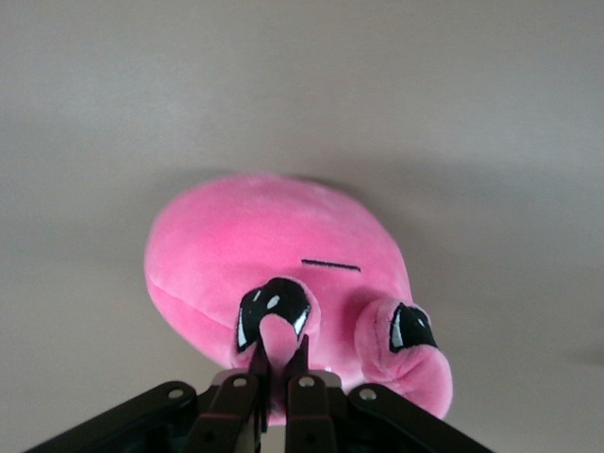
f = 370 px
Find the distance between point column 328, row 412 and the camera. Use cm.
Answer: Depth: 10.0 centimetres.
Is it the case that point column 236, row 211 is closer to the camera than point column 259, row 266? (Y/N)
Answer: N.
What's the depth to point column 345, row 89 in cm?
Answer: Around 30.7 centimetres.
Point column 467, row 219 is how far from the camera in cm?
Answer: That's 33.7 centimetres.
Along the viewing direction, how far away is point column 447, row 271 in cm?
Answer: Maybe 35.0 centimetres.
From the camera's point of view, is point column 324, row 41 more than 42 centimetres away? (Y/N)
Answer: N.
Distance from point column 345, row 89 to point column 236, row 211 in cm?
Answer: ~14.7 centimetres
